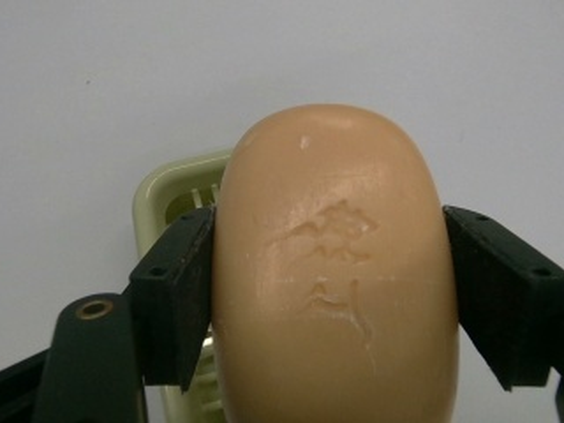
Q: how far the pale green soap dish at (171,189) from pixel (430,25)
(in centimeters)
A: 20.4
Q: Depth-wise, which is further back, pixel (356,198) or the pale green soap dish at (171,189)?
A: pale green soap dish at (171,189)
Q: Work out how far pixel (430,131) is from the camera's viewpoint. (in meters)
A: 0.214
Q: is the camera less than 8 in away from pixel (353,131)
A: yep
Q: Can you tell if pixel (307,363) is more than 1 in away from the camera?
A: yep
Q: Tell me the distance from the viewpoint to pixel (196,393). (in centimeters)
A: 14.0
